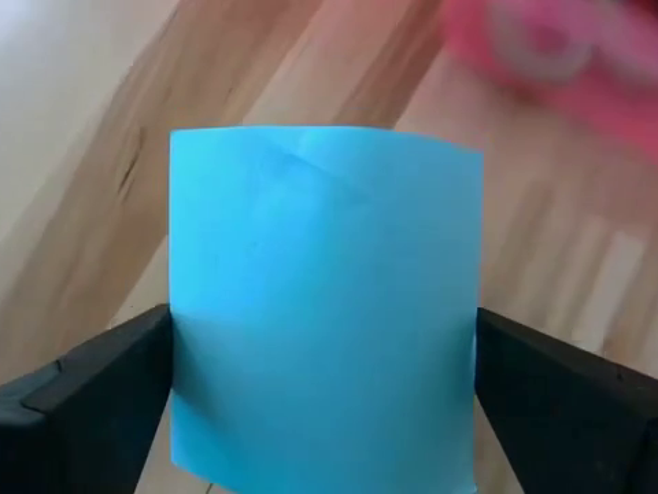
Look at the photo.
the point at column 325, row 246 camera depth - 8 centimetres.
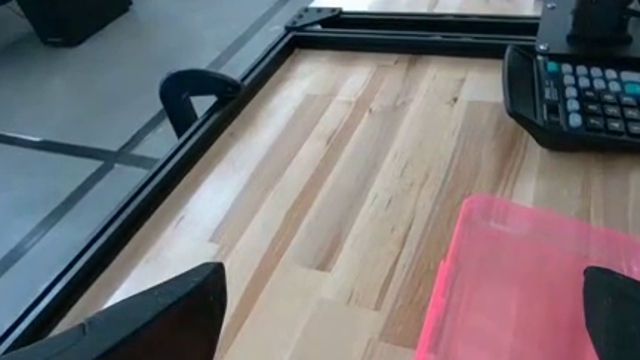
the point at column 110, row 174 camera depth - 203 centimetres.
